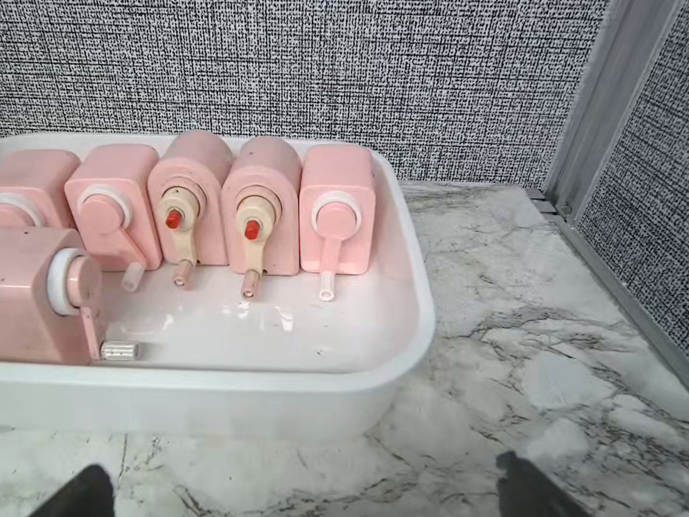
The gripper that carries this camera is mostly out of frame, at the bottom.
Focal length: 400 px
State whether the white tray at column 289, row 350 appears left or right of the gripper.
Answer:
left
Say whether the pink sharpener at column 337, row 184 is less than 9.7 centimeters from the pincer tips.
Answer:
no
remaining gripper advance to the white tray at column 289, row 350? A rough figure will do.
Answer:
around 15 centimeters
